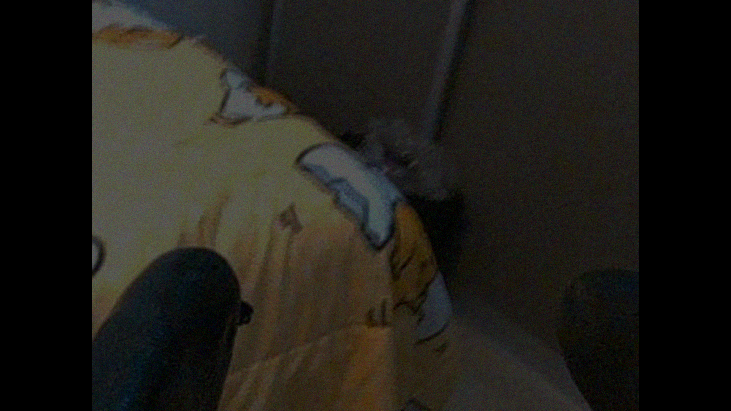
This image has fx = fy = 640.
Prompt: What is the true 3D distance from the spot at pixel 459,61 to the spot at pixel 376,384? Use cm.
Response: Straight line: 93 cm.

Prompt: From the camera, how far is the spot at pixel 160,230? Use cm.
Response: Depth: 46 cm.

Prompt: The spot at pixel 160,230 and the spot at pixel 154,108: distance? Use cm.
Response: 19 cm or so.

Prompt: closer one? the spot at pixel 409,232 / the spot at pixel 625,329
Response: The spot at pixel 625,329 is closer.

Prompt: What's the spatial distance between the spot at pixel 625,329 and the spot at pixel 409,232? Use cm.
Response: Just about 56 cm.

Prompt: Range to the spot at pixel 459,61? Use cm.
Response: About 138 cm.

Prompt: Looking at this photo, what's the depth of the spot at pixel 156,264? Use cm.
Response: The spot at pixel 156,264 sits about 9 cm away.

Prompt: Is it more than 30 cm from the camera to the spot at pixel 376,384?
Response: yes

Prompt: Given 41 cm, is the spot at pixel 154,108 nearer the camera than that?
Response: no

